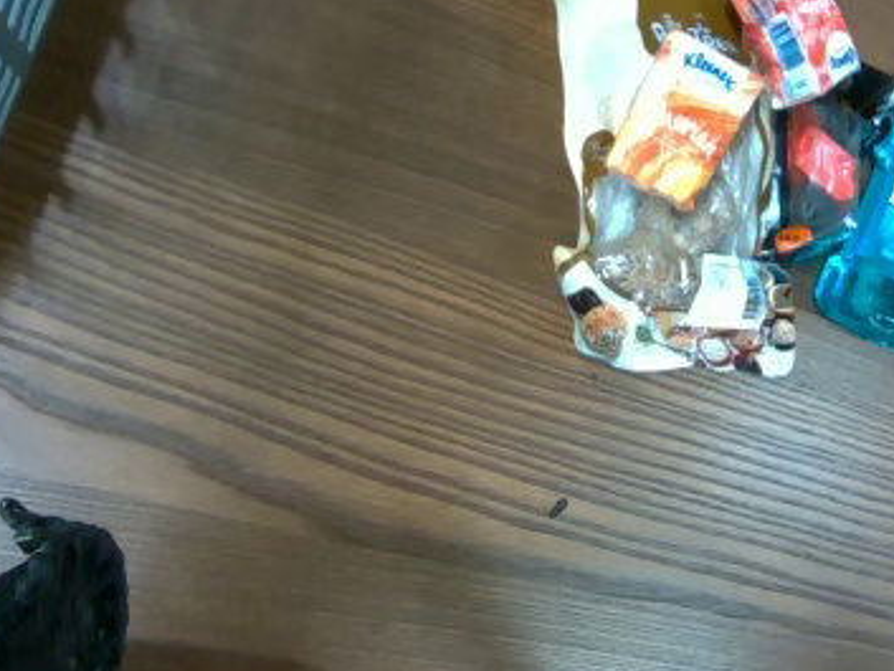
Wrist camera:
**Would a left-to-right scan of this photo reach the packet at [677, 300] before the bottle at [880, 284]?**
yes

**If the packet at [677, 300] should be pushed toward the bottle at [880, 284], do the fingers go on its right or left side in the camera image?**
left

